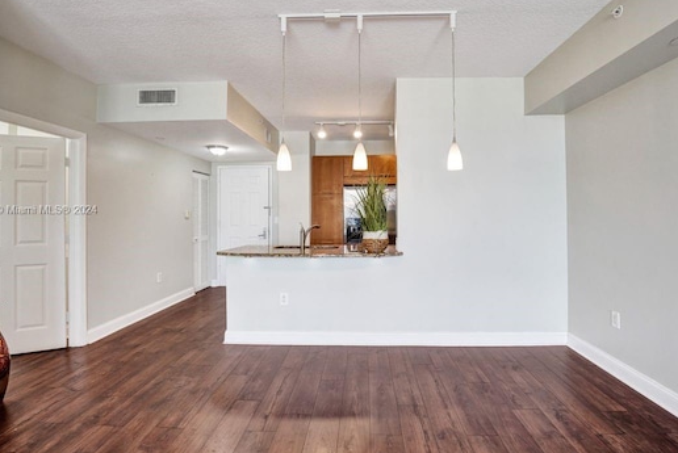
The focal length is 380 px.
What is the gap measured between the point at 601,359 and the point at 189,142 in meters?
4.80

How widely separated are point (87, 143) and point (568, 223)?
461 centimetres

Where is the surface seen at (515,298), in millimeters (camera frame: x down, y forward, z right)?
(667, 3517, 1649)

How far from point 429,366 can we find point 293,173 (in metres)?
3.61

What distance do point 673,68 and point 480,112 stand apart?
1.47m

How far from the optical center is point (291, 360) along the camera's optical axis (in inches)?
129

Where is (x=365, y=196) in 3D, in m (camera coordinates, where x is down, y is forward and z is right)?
(-0.29, 3.59, 0.26)

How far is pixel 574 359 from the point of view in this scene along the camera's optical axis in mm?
3183

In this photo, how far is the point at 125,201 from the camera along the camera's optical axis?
4.32 m

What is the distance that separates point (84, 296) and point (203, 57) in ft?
8.20

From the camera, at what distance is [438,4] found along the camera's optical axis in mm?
2280

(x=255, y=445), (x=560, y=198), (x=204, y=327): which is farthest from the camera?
(x=204, y=327)

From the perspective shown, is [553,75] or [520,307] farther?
[520,307]

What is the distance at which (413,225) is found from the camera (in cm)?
355

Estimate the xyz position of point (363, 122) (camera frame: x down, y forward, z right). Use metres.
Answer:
(-1.42, 5.13, 0.34)

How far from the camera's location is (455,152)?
2.66m

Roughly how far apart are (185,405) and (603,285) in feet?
10.5

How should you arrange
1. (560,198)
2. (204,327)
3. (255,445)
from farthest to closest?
(204,327) → (560,198) → (255,445)

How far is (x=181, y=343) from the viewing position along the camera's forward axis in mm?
3777

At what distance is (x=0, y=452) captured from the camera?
211 cm

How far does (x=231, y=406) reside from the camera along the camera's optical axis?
253 centimetres

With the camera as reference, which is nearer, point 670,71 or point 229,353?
point 670,71

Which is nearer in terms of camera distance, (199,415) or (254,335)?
(199,415)
